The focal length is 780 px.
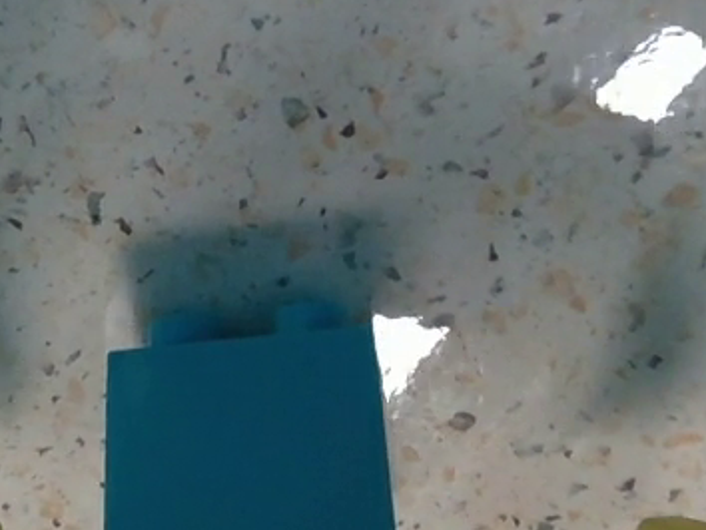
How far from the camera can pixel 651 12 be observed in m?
0.086

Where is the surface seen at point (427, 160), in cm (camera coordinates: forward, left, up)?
(9.2, -0.9, 1.2)

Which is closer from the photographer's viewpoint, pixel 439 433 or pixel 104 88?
pixel 104 88

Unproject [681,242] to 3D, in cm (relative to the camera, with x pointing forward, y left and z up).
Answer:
(9.8, -4.0, 0.3)

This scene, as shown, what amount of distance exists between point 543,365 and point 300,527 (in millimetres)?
40

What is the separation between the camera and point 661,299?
101 millimetres

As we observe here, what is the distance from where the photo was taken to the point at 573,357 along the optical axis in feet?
0.343

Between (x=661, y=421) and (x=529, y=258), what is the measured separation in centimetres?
3.2

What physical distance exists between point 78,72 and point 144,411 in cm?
4.0

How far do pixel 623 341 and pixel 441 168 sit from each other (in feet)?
0.113

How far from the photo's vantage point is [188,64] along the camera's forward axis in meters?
0.087

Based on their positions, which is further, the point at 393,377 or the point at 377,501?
the point at 393,377

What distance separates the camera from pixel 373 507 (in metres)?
0.085

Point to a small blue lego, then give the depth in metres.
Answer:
[248, 469], 0.086 metres

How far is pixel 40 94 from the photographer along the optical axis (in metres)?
0.088

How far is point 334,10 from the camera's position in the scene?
8.5 centimetres

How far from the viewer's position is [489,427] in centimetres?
10.9
